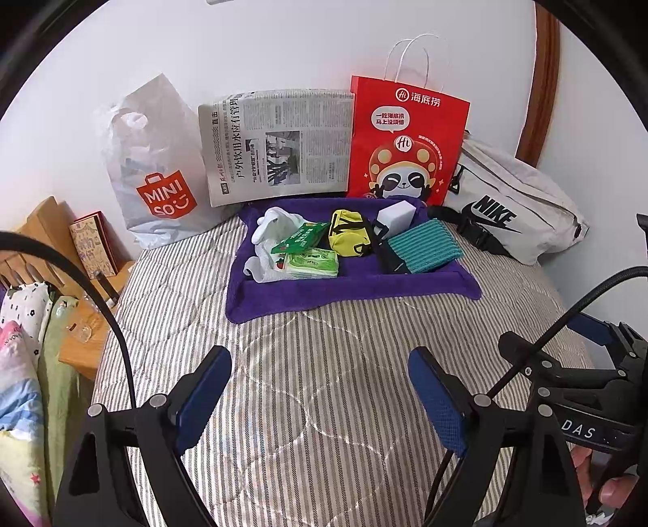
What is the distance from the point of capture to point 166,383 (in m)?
0.255

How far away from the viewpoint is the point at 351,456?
0.704ft

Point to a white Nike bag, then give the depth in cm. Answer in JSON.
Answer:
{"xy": [510, 207], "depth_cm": 38.2}

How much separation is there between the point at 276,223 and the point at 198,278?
0.513 feet

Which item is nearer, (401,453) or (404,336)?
(401,453)

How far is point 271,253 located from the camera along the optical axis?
0.358 meters

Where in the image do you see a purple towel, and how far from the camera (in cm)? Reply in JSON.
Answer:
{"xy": [357, 286], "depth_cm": 33.5}

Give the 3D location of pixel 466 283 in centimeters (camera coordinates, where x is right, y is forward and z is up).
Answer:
(23.2, 34.4, -0.4)

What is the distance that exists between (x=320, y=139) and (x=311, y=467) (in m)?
0.481

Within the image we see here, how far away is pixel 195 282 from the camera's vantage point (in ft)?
1.204

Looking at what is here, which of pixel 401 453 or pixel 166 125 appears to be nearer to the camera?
pixel 401 453

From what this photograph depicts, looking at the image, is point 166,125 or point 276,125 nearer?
point 166,125

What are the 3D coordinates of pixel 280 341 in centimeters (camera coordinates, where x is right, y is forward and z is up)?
(-4.9, 30.7, -7.7)

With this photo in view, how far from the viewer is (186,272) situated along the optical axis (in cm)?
37.9

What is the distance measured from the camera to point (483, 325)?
1.061 feet

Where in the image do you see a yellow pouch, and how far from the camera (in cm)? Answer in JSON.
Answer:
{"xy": [348, 233], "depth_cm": 38.4}

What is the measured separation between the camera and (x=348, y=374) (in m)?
0.279

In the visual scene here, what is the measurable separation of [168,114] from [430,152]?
458 millimetres

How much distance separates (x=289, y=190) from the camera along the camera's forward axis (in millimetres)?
446

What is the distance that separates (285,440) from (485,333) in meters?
0.316

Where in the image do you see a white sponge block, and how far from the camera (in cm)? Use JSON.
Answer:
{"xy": [397, 213], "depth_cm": 41.0}

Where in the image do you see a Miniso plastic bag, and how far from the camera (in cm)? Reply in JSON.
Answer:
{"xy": [158, 170], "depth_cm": 28.8}

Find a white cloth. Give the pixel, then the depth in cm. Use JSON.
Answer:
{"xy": [276, 227], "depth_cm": 37.6}
